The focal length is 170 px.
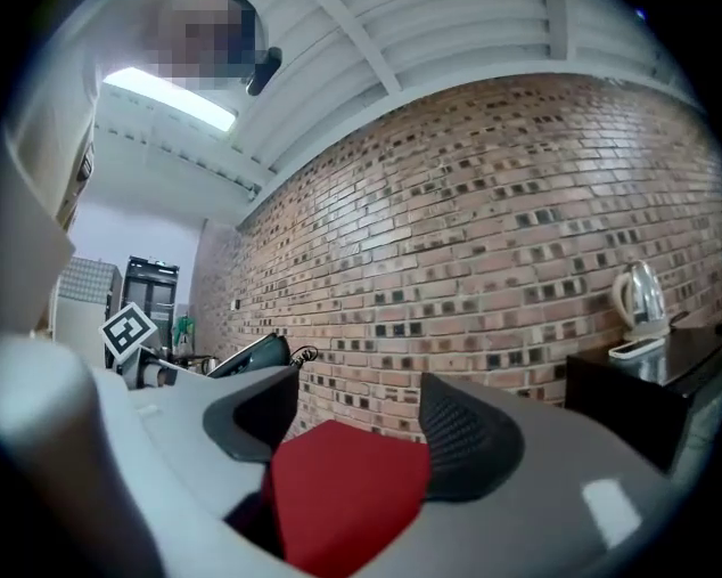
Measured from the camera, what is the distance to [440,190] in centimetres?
65.9

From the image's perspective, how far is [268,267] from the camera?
1148 mm

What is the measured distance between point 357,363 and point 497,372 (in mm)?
563

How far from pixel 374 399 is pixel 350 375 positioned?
0.497 feet

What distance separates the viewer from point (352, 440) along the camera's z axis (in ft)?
1.970

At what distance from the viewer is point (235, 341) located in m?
1.285

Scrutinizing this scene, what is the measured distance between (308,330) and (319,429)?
504 millimetres

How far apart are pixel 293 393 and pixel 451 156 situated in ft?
3.301

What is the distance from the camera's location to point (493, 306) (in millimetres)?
527

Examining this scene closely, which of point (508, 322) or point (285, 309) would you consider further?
point (285, 309)

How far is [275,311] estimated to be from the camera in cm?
104.6

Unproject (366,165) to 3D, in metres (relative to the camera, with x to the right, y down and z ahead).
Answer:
(0.030, -0.710, 0.863)

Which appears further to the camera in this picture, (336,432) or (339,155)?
(339,155)

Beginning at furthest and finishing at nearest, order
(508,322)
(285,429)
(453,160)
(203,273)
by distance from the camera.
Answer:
(203,273) > (453,160) > (508,322) > (285,429)

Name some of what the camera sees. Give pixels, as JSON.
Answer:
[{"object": "red table", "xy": [350, 494]}, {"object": "telephone", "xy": [253, 352]}]

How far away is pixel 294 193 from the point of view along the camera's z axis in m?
1.137

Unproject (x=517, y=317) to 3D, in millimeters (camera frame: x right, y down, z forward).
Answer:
(552, 103, 480)

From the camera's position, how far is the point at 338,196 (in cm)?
92.1
